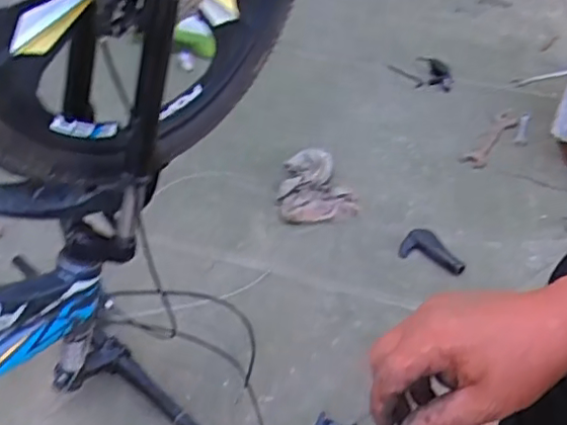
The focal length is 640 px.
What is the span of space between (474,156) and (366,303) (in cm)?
49.4

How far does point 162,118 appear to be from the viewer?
0.795 metres

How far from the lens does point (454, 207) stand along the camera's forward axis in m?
1.273

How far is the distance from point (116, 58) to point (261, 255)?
634mm

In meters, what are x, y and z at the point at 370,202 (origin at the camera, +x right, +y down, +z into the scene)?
(0.179, -0.020, 1.317)

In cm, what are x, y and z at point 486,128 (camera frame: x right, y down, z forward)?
(47.5, -19.8, 148.2)

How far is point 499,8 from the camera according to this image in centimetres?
177.6

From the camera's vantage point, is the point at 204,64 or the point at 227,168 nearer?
the point at 227,168

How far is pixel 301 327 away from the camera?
3.583 ft

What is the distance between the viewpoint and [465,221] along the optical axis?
1.249 meters

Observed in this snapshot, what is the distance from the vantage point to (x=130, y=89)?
2.234ft

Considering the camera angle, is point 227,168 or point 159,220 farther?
point 227,168

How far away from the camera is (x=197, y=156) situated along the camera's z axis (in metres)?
1.473

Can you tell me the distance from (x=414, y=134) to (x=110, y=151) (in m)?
0.934

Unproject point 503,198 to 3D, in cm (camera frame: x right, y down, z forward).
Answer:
(44.6, -2.8, 128.2)

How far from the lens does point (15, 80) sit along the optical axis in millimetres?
617

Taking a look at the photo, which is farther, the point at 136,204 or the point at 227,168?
the point at 227,168

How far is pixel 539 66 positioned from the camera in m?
1.687

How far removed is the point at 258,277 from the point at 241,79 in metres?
0.431

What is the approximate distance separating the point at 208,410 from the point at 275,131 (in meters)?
0.793

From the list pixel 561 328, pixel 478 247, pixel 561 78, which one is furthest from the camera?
pixel 561 78

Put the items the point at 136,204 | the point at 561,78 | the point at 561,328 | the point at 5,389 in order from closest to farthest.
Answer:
1. the point at 561,328
2. the point at 136,204
3. the point at 5,389
4. the point at 561,78

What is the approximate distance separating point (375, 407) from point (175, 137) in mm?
508
